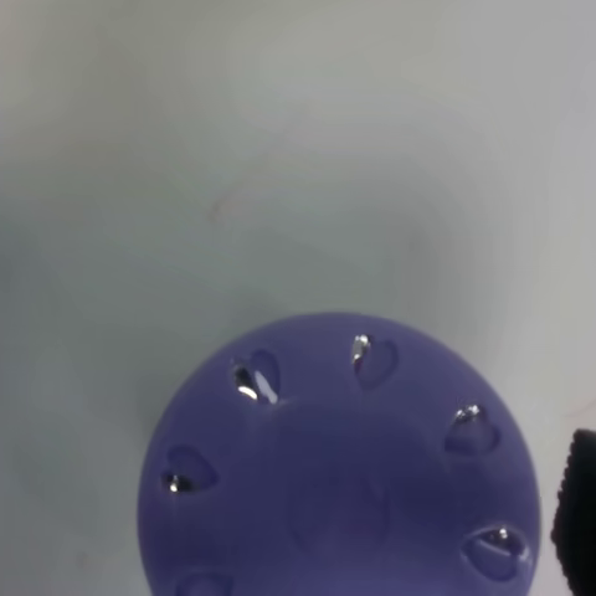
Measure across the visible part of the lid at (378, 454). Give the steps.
Actual size ~ 7.0 cm
Edge pixels: (145, 454), (529, 454)
Size in the image = 529 - 145 = 384 px
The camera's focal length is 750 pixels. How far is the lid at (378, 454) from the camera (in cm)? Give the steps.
Distance from the camera = focal length * actual size / size in the image = 750 * 7.0 / 384 = 13.7 cm
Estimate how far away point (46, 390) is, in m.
0.19
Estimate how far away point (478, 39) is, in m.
0.20
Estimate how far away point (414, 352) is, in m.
0.14
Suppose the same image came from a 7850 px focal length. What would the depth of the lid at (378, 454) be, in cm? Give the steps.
Distance from the camera = focal length * actual size / size in the image = 7850 * 7.0 / 384 = 143.1 cm
